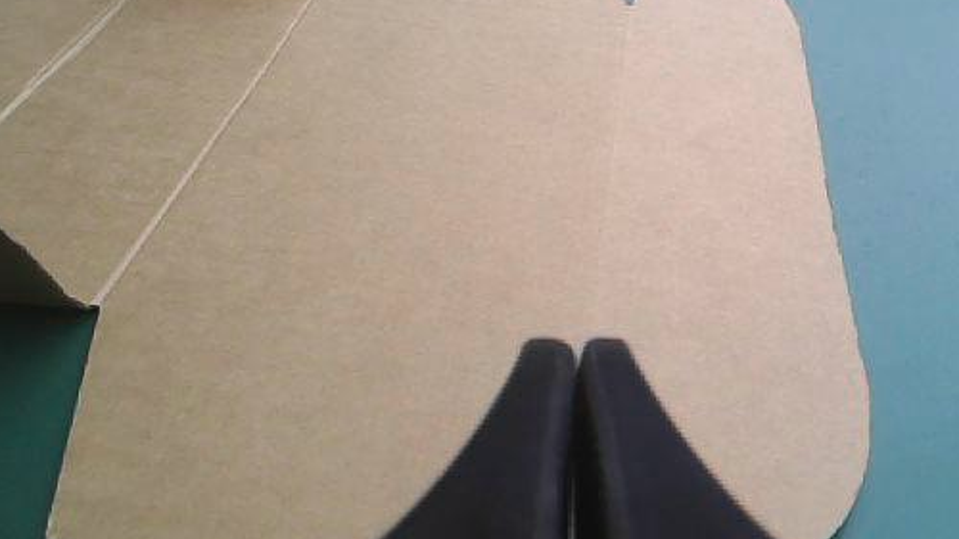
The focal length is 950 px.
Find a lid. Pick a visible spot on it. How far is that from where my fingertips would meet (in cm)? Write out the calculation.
Where the fingertips would meet: at (576, 406), depth: about 12.2 cm
Lid: at (455, 183), depth: about 41.3 cm
Ahead = object depth - fingertip depth = 41.3 - 12.2 = 29.1 cm
Right of the fingertips: about -4.9 cm
Down from the fingertips: about -2.1 cm
Total distance = sqrt(ahead^2 + right^2 + down^2) = sqrt(29.1^2 + (-4.9)^2 + (-2.1)^2) = 29.6 cm
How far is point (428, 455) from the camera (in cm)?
30.4
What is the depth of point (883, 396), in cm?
34.3
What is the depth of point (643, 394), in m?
0.100
